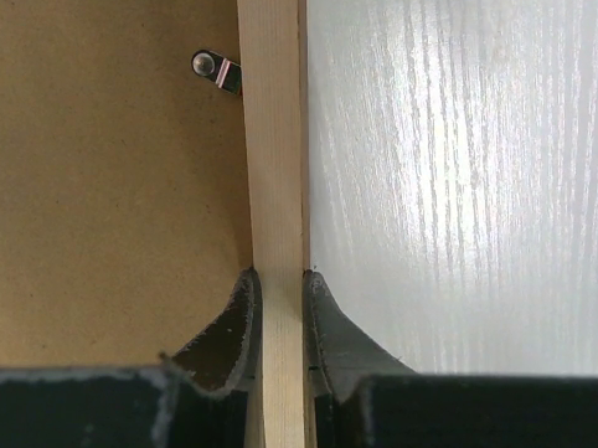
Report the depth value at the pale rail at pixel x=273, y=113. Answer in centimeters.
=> Around 13.1 cm.
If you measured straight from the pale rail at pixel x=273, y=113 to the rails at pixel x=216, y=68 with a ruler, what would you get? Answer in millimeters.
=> Looks like 29 mm.
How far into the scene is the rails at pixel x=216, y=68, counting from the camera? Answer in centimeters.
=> 14.6 cm or so.
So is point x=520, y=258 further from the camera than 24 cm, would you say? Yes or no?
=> no
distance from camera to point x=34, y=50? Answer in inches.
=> 5.9 in, roughly.
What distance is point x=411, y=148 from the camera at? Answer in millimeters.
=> The camera is 167 mm from point x=411, y=148.
